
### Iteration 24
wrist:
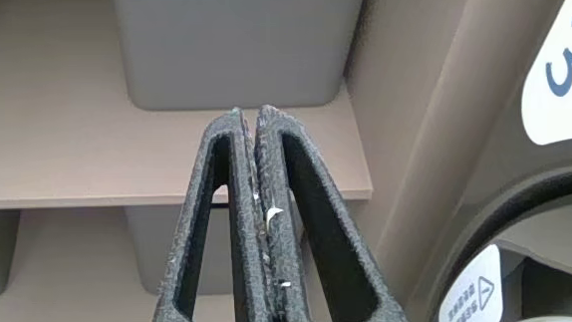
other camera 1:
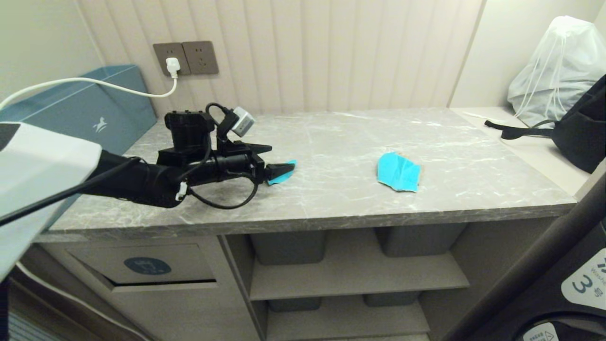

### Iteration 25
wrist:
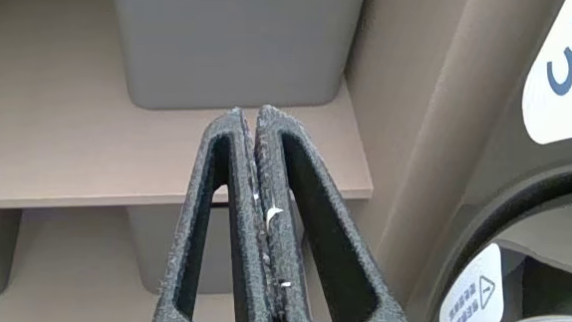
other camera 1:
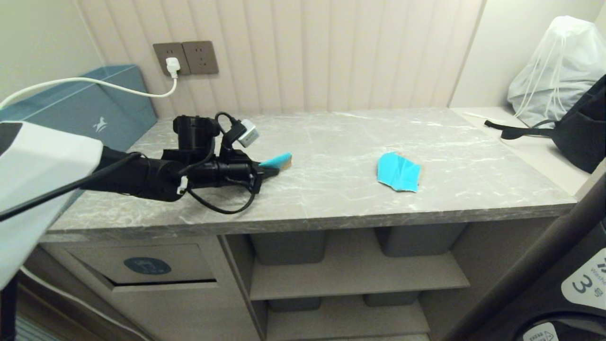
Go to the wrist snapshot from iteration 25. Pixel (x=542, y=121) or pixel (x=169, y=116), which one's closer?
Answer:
Pixel (x=542, y=121) is nearer.
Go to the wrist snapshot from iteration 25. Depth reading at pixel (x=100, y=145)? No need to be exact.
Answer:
Roughly 66 cm.
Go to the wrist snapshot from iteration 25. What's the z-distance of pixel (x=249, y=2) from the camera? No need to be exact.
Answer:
It's 59 cm away.
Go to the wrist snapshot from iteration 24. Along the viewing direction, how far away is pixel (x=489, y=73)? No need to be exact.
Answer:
Approximately 47 cm.
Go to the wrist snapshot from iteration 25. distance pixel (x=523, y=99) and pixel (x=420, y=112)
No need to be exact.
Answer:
About 16 cm.
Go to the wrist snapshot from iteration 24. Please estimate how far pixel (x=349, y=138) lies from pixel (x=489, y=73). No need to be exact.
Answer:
It's about 24 cm.
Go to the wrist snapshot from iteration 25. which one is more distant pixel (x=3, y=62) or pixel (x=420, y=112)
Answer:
Pixel (x=3, y=62) is the more distant one.
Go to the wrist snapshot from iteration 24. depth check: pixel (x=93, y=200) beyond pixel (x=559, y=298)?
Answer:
Yes
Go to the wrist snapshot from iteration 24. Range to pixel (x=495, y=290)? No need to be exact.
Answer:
I'd say 40 cm.
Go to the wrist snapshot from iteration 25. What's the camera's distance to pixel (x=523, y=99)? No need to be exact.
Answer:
Roughly 36 cm from the viewpoint.
